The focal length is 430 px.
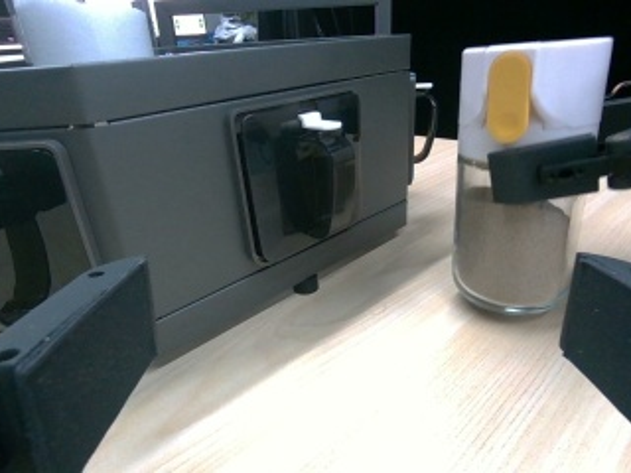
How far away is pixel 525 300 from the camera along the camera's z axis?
0.454ft

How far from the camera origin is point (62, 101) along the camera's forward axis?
0.100 metres

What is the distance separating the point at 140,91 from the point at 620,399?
0.117m

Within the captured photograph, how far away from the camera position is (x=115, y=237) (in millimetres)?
115

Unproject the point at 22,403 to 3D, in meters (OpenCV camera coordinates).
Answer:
(-0.029, 0.016, 0.042)

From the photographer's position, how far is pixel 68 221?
0.368 feet

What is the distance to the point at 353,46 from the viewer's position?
15.7 centimetres

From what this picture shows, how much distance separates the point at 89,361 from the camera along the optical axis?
52 millimetres

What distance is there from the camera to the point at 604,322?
0.058m

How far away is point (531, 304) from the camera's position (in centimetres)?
13.9

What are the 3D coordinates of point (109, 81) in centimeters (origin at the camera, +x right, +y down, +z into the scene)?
(-5.0, -3.7, 10.4)

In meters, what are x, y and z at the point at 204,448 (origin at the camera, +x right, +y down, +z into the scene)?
(-0.029, 0.054, 0.110)

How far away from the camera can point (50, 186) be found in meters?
0.108

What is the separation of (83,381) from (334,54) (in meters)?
0.134
